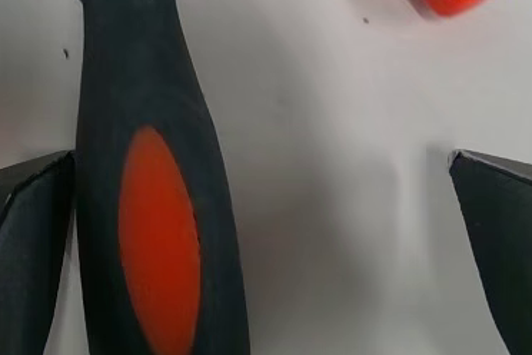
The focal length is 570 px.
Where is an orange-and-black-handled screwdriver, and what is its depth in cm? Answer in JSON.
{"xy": [160, 275], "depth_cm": 8.1}
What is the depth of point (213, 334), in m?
0.081
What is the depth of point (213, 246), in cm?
8.4
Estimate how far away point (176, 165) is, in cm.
8.7
